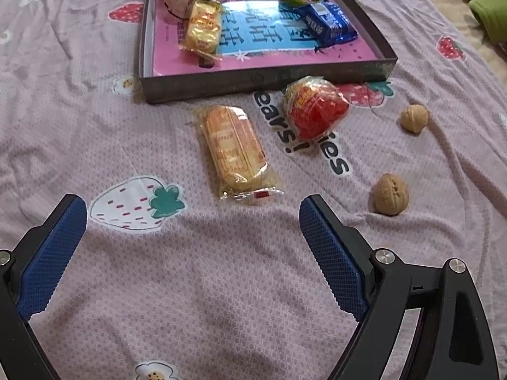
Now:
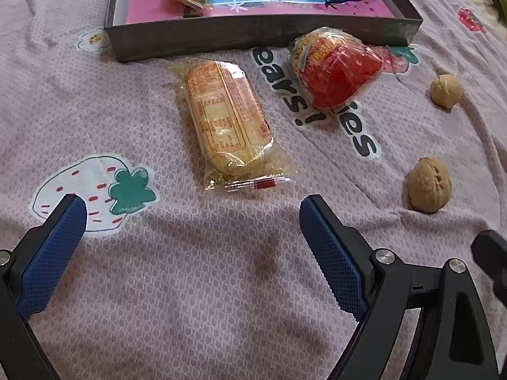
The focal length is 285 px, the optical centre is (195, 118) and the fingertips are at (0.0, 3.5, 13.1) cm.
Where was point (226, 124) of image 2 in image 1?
[234, 154]
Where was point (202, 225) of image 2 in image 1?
[219, 223]
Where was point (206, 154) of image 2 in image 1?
[220, 174]
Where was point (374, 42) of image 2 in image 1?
[355, 80]
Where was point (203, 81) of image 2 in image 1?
[217, 122]
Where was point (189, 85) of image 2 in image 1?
[207, 125]
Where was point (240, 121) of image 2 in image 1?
[244, 151]
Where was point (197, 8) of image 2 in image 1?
[210, 59]
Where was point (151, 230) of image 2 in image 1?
[183, 227]
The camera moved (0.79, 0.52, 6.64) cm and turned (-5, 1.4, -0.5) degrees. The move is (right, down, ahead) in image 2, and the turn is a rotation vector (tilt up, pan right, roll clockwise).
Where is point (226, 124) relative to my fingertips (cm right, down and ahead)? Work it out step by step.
In image 1: (234, 154)
Lens distortion: small
Without the rotation = (234, 154) rotated by (5, -1.4, 0.5) degrees = (226, 129)
Disparity in y = 129 - 124 = 5 px, too small to triangulate
Estimated depth: about 15.4 cm
Right of the camera = (x - centre x) * depth / focal length = (226 - 195) * 15.4 / 285 = 1.7 cm
Down from the camera = (y - centre y) * depth / focal length = (124 - 118) * 15.4 / 285 = 0.3 cm
Offset = (right, down, depth) - fingertips = (1.7, 0.3, 15.4) - (0.0, 3.5, 13.1) = (1.7, -3.2, 2.3) cm
Would the fingertips close on that exact spot? no
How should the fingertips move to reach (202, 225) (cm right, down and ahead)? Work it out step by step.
In image 1: (219, 223)
Lens distortion: small
Without the rotation = (219, 223) rotated by (5, -1.4, 0.5) degrees = (211, 196)
Disparity in y = 196 - 225 = -29 px
Pixels from centre = 196 - 118 = 78 px
Depth = (focal length * move down - pixels from centre * move ahead) / disparity = (285 * 0.52 - 78 * 6.64) / (-29) = (148.2 - 517.92) / (-29) = -369.72 / (-29) = 12.7 cm
Right of the camera: about 0.3 cm
Down from the camera: about 5.1 cm
Offset = (right, down, depth) - fingertips = (0.3, 5.1, 12.7) - (0.0, 3.5, 13.1) = (0.3, 1.6, -0.4) cm
Would the fingertips close on that exact spot? maybe
